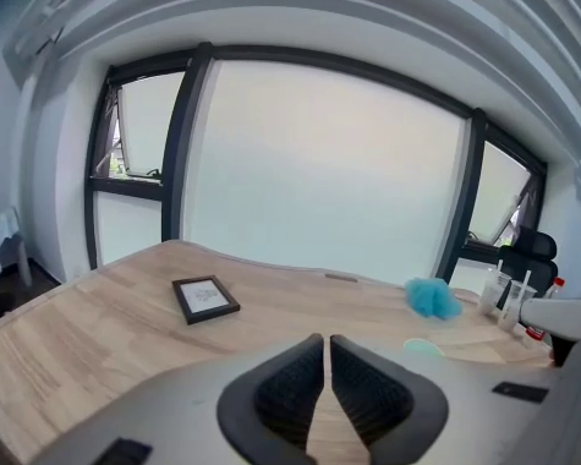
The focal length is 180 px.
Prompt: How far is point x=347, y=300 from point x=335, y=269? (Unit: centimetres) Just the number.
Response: 54.4

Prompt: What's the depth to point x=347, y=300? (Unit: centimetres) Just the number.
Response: 47.1

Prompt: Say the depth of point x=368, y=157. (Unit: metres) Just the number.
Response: 0.870

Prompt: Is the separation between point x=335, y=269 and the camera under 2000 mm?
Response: yes

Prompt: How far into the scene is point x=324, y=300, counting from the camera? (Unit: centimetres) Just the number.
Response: 45.9

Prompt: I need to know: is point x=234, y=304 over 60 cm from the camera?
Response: no

